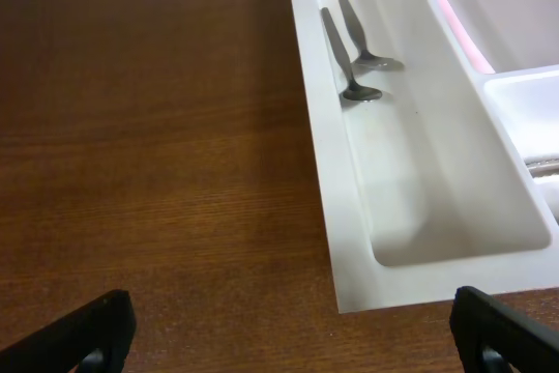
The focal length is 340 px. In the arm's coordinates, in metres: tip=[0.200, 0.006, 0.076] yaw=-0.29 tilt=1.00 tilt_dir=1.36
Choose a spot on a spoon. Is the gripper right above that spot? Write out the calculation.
Spoon: pixel (357, 92)
Going straight down, the gripper lands at: (313, 344)
Offset right in the picture ≈ 0.037 m
Offset up in the picture ≈ 0.170 m
Picture right, in the arm's axes = (cos(yaw), sin(yaw)) = (cos(-0.29), sin(-0.29)) = (0.958, -0.286)
Picture up, in the arm's axes = (-sin(yaw), cos(yaw)) = (0.286, 0.958)
Move = offset right × picture right + offset up × picture up = 0.037 × (0.958, -0.286) + 0.170 × (0.286, 0.958) = (0.084, 0.152) m
New position = tip + move = (0.200, 0.006) + (0.084, 0.152) = (0.284, 0.158) m
Distance to move = √(0.084² + 0.152²) = 0.174 m
Lined up (within 0.02 m)? 0.174 ≥ 0.02, so no
